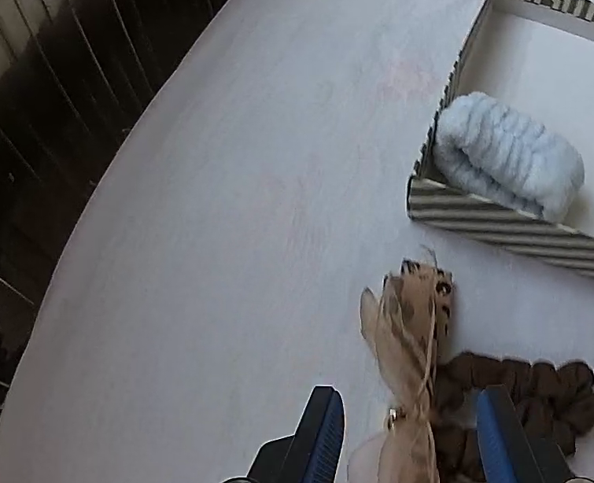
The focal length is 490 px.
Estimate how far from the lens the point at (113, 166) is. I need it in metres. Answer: ~0.296 m
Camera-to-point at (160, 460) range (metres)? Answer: ~0.207 m
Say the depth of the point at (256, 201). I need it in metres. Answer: ~0.269 m
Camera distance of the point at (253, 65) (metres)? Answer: ~0.327 m
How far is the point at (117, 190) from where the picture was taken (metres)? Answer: ~0.287 m
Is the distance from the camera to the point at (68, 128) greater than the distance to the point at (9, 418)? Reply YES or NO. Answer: YES
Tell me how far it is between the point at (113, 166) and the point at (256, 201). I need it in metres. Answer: ~0.105 m
